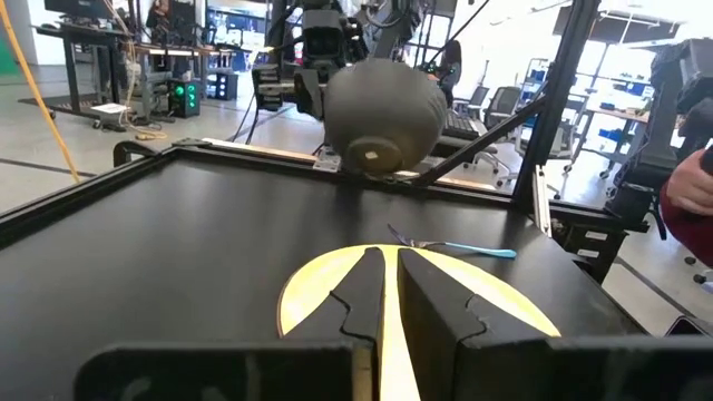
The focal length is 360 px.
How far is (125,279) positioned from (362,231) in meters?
0.30

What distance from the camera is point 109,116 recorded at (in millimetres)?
3583

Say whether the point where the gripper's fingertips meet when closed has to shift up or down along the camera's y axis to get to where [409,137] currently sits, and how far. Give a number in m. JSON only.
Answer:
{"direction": "up", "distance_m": 0.091}

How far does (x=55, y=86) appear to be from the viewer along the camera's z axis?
4.12m

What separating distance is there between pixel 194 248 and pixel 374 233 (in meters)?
0.25

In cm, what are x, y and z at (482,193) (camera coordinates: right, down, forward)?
(27.0, -2.3, 78.6)

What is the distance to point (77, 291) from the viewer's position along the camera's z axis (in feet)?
1.11

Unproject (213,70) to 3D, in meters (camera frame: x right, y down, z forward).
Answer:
(-1.966, -1.791, 4.830)

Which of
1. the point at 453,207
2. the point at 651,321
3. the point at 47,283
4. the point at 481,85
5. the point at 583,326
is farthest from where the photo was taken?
the point at 481,85

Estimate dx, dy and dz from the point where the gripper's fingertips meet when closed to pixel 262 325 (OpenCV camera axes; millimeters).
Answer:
(-100, 94, 225)

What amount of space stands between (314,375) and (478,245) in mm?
559

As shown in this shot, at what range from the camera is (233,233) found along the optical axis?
1.591 ft

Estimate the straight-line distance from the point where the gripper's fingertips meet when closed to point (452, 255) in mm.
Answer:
426

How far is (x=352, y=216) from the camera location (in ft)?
1.93

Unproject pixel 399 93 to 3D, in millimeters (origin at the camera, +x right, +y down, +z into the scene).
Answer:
(42, -115, 375)

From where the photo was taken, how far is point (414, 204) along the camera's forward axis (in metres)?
0.69

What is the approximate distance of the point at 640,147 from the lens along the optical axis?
27.95 inches

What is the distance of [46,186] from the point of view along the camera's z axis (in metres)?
2.33

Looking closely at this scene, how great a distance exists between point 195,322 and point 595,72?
15.661 feet

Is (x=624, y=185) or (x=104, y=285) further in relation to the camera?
(x=624, y=185)

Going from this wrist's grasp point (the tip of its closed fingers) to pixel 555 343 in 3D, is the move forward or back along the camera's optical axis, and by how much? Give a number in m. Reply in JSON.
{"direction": "back", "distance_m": 0.074}

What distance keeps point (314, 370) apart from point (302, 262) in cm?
41.6

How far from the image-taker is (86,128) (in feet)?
11.71

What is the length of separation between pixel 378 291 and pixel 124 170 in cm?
64.5

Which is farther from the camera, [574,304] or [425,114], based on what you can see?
[574,304]

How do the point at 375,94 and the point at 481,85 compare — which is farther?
the point at 481,85

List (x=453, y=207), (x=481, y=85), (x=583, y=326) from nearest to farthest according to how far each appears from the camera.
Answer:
(x=583, y=326) < (x=453, y=207) < (x=481, y=85)
